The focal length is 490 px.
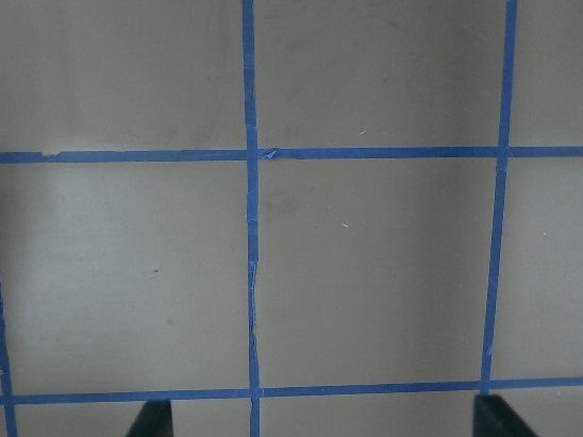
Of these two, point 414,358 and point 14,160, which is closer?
point 14,160

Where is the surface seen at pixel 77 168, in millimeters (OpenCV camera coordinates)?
(-195, -45, 446)

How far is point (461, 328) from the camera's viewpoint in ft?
1.632

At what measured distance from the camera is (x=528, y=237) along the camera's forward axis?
0.487 meters

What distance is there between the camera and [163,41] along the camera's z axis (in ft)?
1.427

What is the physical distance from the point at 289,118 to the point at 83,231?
0.714 feet

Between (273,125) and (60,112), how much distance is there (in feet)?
0.625

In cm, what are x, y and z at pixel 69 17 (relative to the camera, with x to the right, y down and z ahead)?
(-19.1, -17.4, 42.6)

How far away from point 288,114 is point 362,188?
0.097m

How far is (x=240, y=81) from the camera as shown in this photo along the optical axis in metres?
0.445

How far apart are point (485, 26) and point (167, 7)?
28.3 cm

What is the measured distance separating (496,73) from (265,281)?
28.8 centimetres

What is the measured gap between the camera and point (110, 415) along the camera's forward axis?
1.594 feet

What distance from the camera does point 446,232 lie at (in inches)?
18.91

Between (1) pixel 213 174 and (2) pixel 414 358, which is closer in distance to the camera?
(1) pixel 213 174

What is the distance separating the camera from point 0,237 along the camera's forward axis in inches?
17.75

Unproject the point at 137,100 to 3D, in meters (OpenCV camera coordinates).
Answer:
(-0.137, -0.105, 0.441)

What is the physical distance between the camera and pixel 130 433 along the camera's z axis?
0.406 feet

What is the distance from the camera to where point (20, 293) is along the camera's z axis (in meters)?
0.460

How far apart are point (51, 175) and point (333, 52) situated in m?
0.278

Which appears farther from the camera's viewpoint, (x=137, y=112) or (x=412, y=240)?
(x=412, y=240)
